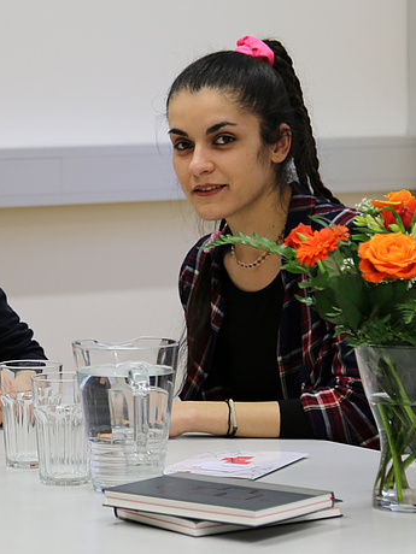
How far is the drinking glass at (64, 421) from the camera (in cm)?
283.5
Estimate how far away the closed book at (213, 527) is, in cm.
263.0
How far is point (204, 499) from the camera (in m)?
2.641
